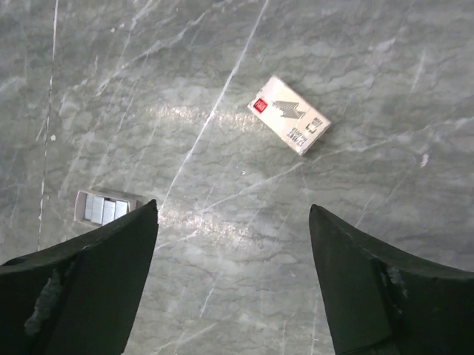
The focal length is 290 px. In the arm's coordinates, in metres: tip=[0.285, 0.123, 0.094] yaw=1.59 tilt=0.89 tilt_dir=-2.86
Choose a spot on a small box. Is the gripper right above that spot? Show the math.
Small box: at (298, 123)
Where the gripper would land: (269, 196)
Gap right in the picture ≈ 0.025 m
Gap up in the picture ≈ 0.053 m
Picture right, in the arm's axes = (cos(yaw), sin(yaw)) = (cos(1.59), sin(1.59)) = (-0.019, 1.000)
Picture up, in the arm's axes = (-sin(yaw), cos(yaw)) = (-1.000, -0.019)
Move = gap right * picture right + gap up * picture up = 0.025 * (-0.019, 1.000) + 0.053 * (-1.000, -0.019) = (-0.053, 0.024) m
Goal = tip + move = (0.285, 0.123) + (-0.053, 0.024) = (0.232, 0.147) m
Length of the move = sqrt((-0.053)^2 + 0.024^2) = 0.058 m
Lined up (within 0.02 m)? 0.058 >= 0.02, so no
